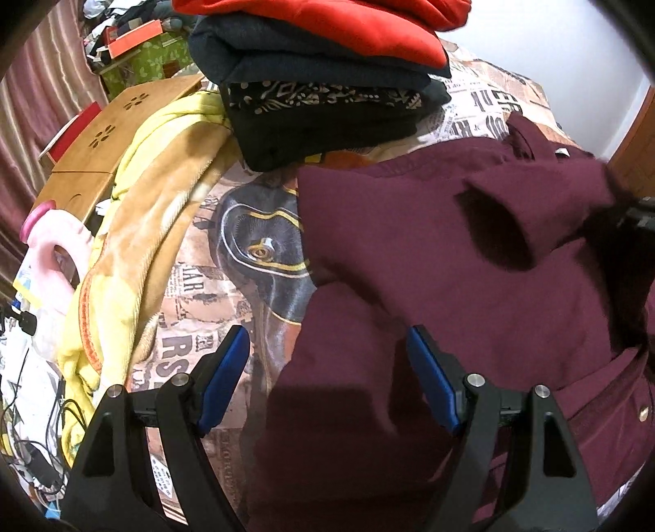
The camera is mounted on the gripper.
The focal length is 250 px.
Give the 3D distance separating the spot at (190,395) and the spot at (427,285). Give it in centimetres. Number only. 13.4
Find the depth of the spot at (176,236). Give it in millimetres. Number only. 185
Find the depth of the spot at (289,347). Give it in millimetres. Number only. 172
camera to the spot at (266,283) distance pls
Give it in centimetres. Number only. 19.5
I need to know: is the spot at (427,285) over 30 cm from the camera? no
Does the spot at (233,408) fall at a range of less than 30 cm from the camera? yes
